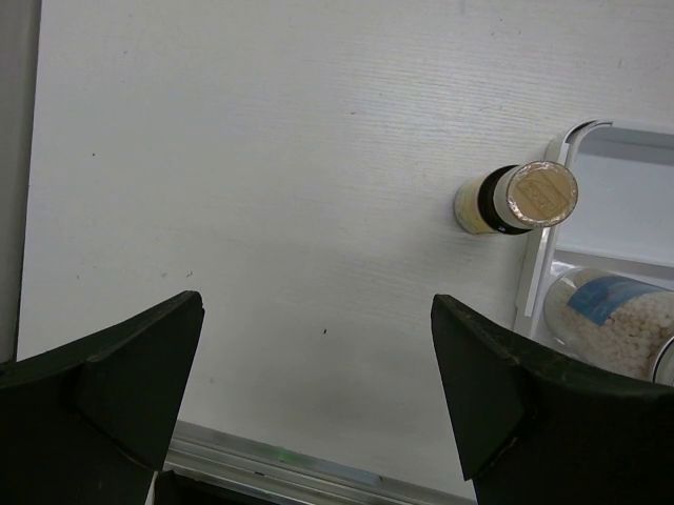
Depth reading at the table at [264, 158]? In metres, please. Roughly is fine. If it isn't there, say None.
0.35

